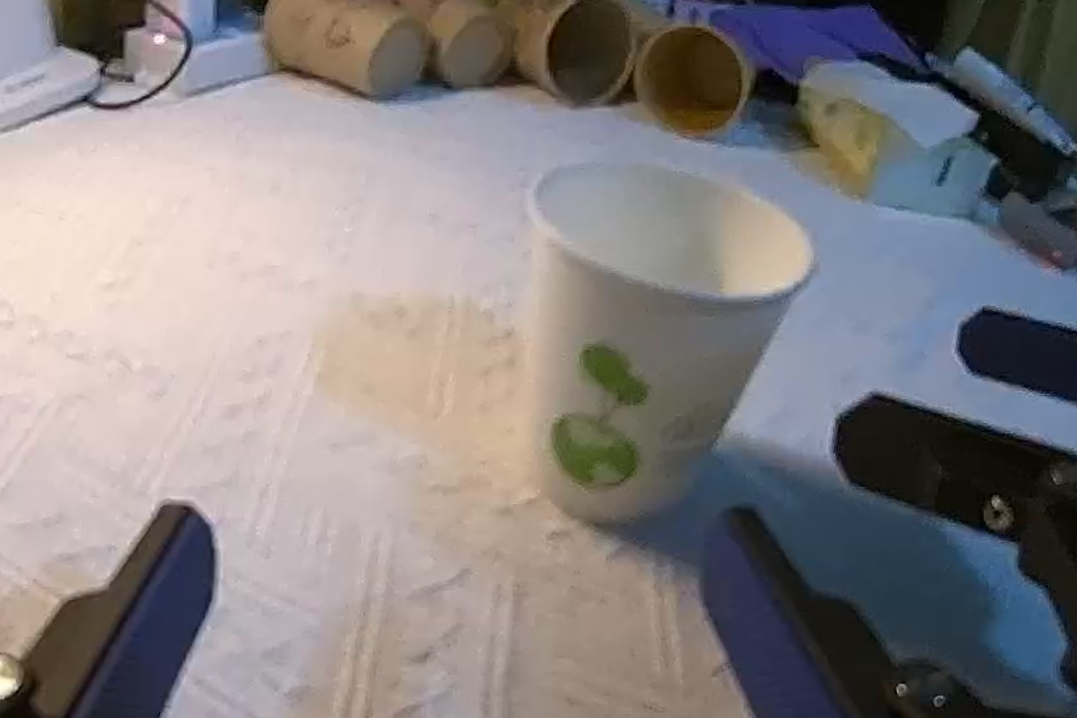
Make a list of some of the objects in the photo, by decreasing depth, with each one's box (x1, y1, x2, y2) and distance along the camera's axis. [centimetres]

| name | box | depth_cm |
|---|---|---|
| cardboard tube | [634, 25, 755, 138] | 47.1 |
| white power strip | [95, 21, 276, 105] | 45.7 |
| white paper cup | [524, 165, 814, 522] | 16.3 |

